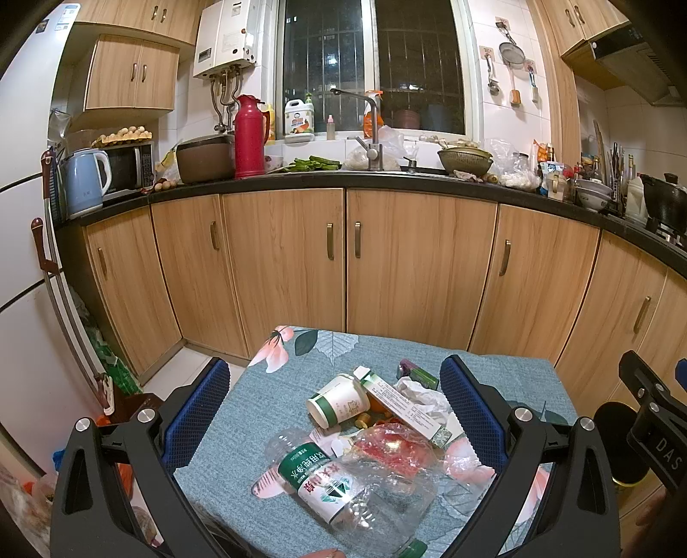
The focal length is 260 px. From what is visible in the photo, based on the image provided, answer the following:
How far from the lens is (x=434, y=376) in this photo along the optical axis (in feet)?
1.45

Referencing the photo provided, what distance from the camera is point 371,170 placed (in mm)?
1006

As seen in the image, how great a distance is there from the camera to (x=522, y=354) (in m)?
0.75

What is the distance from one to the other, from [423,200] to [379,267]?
0.759 ft

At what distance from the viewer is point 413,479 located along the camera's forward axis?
0.26m

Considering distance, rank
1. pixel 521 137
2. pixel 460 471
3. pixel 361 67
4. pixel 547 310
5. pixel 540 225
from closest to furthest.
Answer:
pixel 460 471, pixel 540 225, pixel 547 310, pixel 521 137, pixel 361 67

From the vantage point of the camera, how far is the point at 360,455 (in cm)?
28.0

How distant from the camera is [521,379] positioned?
1.287ft

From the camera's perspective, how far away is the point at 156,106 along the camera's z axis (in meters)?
0.90

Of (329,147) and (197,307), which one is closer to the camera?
(197,307)

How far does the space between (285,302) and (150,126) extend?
140.6cm

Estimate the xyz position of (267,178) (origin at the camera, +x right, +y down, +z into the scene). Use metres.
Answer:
(-0.205, -0.327, 0.714)

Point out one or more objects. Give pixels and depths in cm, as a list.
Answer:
- plastic bottle (344, 481): 22.2 cm
- cup (339, 406): 33.9 cm

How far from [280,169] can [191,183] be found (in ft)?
1.39

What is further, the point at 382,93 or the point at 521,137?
the point at 382,93

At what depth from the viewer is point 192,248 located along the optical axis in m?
0.90

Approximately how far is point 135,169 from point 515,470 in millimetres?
1466

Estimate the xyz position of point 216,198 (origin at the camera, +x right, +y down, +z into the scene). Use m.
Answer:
(-0.407, -0.304, 0.786)
